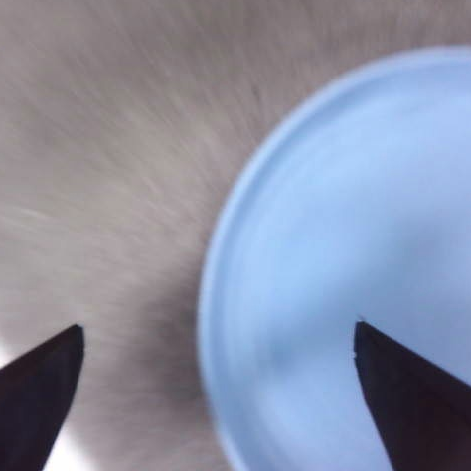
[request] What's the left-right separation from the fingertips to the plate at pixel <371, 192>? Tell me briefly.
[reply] For the plate at pixel <371, 192>: 6.1 cm to the right.
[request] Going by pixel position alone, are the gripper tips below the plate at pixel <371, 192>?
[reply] Yes.
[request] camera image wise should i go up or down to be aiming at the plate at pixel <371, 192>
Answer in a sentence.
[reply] The answer is up.
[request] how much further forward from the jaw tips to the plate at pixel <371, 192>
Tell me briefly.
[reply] About 7.2 cm along the axis.
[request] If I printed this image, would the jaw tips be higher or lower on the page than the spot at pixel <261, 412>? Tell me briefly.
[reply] The jaw tips are higher in the image.
